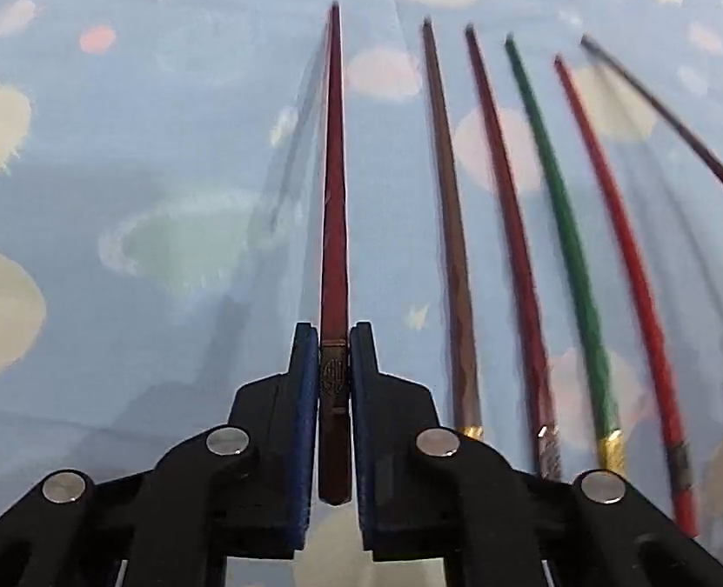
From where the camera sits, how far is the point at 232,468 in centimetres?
7.6

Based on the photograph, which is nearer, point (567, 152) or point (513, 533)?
point (513, 533)

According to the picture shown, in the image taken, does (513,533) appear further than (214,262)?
No

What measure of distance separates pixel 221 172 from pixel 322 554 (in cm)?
14.4

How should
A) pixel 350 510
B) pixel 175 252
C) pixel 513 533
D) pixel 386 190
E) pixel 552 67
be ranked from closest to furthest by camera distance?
pixel 513 533, pixel 350 510, pixel 175 252, pixel 386 190, pixel 552 67

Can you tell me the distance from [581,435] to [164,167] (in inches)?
7.38

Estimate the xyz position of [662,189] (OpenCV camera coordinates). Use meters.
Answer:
(0.148, -0.045, 0.229)

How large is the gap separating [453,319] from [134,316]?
111mm

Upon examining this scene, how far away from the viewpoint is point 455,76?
0.782 ft

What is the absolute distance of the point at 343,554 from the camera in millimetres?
153

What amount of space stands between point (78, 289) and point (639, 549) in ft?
0.59

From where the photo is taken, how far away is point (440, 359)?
0.18 metres

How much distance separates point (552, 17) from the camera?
0.27m

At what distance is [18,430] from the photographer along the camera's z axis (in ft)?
0.49

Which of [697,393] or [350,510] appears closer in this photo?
[350,510]

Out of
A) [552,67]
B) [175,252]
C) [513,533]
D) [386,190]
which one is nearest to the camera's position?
[513,533]

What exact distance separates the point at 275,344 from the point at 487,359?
0.07 meters

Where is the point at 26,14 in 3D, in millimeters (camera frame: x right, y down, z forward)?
(-185, -146, 222)

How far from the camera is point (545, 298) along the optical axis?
0.647ft

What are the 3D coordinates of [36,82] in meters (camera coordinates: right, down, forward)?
(-0.155, -0.095, 0.205)

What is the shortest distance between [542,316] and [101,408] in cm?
15.9

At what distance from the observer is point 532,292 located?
194mm

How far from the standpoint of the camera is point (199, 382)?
168 millimetres
